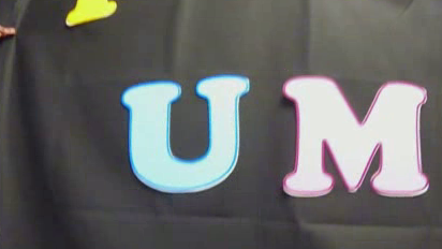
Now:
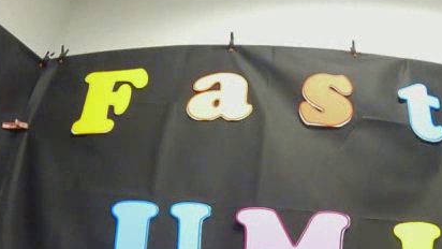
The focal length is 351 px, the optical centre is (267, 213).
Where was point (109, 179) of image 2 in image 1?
[116, 64]
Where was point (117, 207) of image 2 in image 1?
[128, 94]
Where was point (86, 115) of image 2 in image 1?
[82, 3]
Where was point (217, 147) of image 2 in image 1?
[250, 13]
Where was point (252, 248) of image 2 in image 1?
[307, 129]
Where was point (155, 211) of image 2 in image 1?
[176, 93]
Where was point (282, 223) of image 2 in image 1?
[343, 96]
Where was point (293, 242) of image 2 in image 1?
[358, 119]
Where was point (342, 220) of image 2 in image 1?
[417, 93]
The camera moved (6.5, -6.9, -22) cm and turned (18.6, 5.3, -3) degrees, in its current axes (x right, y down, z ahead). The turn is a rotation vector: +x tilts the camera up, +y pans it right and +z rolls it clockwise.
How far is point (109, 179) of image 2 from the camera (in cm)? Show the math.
Match in image 1: (116, 64)
Lens distortion: too large to triangulate
Depth by eye ≈ 106.3 cm
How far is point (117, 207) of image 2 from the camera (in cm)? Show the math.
Match in image 1: (128, 94)
Lens distortion: too large to triangulate
Depth by eye ≈ 104.0 cm
